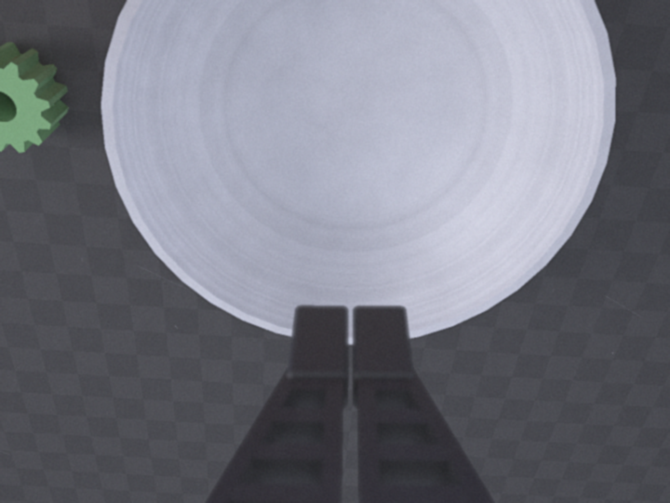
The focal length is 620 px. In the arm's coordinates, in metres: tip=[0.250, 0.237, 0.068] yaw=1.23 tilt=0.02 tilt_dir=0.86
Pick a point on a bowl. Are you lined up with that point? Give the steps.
Bowl: pixel (357, 147)
Where the gripper would land: (345, 112)
Offset right in the picture ≈ 0.003 m
Offset up in the picture ≈ -0.013 m
Picture right, in the arm's axes = (cos(yaw), sin(yaw)) = (cos(1.23), sin(1.23)) = (0.334, 0.942)
Picture up, in the arm's axes = (-sin(yaw), cos(yaw)) = (-0.942, 0.334)
Move = offset right * picture right + offset up * picture up = 0.003 * (0.334, 0.942) + (-0.013) * (-0.942, 0.334) = (0.013, -0.002) m
Goal = tip + move = (0.250, 0.237) + (0.013, -0.002) = (0.263, 0.235) m
Distance to move = sqrt(0.013^2 + (-0.002)^2) = 0.013 m
Lined up (within 0.02 m)? 0.013 < 0.02, so yes
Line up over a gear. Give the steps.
Gear: pixel (28, 98)
Where the gripper would land: (345, 112)
Offset right in the picture ≈ -0.096 m
Offset up in the picture ≈ 0.008 m
Picture right, in the arm's axes = (cos(yaw), sin(yaw)) = (cos(1.23), sin(1.23)) = (0.334, 0.942)
Picture up, in the arm's axes = (-sin(yaw), cos(yaw)) = (-0.942, 0.334)
Move = offset right * picture right + offset up * picture up = -0.096 * (0.334, 0.942) + 0.008 * (-0.942, 0.334) = (-0.040, -0.088) m
Goal = tip + move = (0.250, 0.237) + (-0.040, -0.088) = (0.210, 0.149) m
Distance to move = sqrt((-0.040)^2 + (-0.088)^2) = 0.097 m
Already lined up (within 0.02 m)? 0.097 >= 0.02, so no
